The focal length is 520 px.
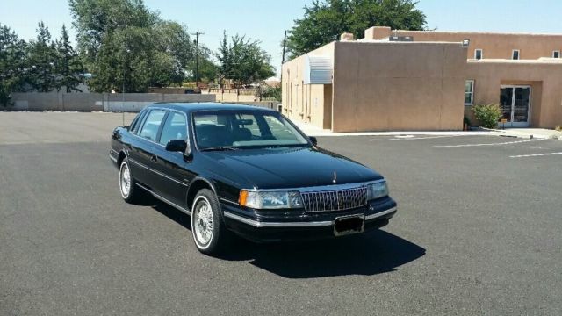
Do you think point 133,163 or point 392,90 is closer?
point 133,163

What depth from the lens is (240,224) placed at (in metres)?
5.14

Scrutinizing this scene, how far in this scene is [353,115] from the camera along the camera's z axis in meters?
24.9

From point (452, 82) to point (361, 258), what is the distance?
71.2 ft

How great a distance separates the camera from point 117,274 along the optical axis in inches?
199

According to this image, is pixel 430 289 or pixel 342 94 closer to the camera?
pixel 430 289

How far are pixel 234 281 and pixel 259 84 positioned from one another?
60.7 metres

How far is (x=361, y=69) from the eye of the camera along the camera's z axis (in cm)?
2470

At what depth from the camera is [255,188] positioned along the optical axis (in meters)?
5.06

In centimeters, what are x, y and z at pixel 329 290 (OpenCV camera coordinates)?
(44, 120, 473)

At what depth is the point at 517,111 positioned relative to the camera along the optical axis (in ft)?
90.2

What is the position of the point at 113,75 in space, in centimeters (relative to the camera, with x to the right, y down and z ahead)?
(-1593, -782, 4972)

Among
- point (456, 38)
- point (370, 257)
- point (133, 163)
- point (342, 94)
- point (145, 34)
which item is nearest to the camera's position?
point (370, 257)

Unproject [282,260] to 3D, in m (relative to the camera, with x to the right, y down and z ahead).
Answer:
(0.01, 1.09, 5.56)

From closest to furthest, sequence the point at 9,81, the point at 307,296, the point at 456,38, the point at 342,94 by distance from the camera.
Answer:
the point at 307,296 → the point at 342,94 → the point at 456,38 → the point at 9,81

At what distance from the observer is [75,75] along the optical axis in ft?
166

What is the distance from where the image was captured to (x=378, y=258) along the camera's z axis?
565 centimetres

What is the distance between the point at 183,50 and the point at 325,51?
188 feet

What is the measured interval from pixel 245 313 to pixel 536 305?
2488 mm

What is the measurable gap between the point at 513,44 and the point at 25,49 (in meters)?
41.2

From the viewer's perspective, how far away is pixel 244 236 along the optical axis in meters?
5.15

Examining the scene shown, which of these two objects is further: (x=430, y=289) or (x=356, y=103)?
(x=356, y=103)

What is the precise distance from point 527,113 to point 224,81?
4516 cm
